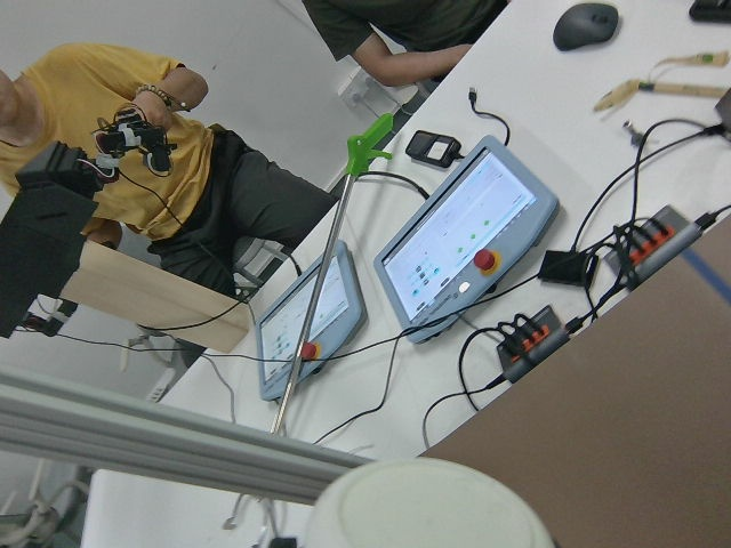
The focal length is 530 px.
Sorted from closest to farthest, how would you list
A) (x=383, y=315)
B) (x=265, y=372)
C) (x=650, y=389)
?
1. (x=650, y=389)
2. (x=383, y=315)
3. (x=265, y=372)

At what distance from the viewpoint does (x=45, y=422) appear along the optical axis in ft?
1.253

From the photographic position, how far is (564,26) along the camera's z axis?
2.684 ft

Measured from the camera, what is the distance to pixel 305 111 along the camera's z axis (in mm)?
2294

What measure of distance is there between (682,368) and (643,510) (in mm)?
121

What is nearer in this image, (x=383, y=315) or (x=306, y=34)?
(x=383, y=315)

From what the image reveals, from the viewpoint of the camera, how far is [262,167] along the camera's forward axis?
1453 mm

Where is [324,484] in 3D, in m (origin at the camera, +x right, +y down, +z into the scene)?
(-0.043, 0.216, 0.537)

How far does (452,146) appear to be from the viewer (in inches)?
36.56

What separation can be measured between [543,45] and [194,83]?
2.902 feet

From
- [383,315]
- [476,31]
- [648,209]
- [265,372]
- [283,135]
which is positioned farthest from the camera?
[283,135]

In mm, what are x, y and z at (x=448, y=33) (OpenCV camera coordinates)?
(203, -596, 1319)

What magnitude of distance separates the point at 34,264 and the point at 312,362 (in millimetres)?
564

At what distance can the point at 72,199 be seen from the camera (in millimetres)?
941

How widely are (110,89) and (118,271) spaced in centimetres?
48.0

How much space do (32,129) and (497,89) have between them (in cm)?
103.5

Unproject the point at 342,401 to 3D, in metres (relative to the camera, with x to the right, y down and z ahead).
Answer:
(-0.043, 0.222, 0.908)

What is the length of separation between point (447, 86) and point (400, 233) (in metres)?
0.336

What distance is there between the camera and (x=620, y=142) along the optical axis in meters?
0.696

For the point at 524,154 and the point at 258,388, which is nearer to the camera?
the point at 524,154

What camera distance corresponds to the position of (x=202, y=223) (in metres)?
1.506

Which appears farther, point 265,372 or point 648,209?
point 265,372

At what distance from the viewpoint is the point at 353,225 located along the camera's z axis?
1102 millimetres
